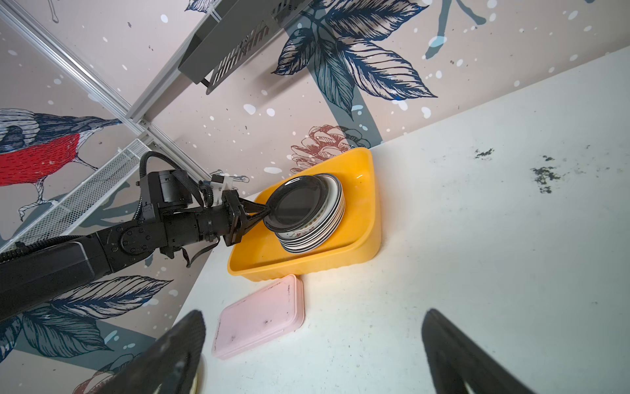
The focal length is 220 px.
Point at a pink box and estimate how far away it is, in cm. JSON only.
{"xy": [267, 315], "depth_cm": 39.3}
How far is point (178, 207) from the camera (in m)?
0.382
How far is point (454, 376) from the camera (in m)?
0.078
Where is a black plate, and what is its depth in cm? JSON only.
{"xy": [296, 201], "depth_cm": 50.4}
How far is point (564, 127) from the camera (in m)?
0.334
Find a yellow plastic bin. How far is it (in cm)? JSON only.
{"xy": [259, 257], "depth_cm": 55.4}
